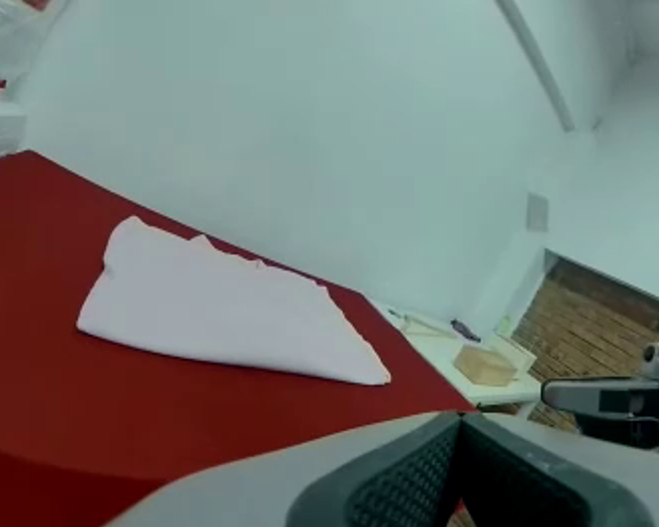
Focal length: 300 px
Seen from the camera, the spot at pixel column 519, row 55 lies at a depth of 100.1 centimeters.
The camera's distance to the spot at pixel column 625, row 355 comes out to 92.2 centimeters.
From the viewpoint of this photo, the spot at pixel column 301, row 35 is 80.1 centimeters away.
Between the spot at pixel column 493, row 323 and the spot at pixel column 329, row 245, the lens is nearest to the spot at pixel column 329, row 245.
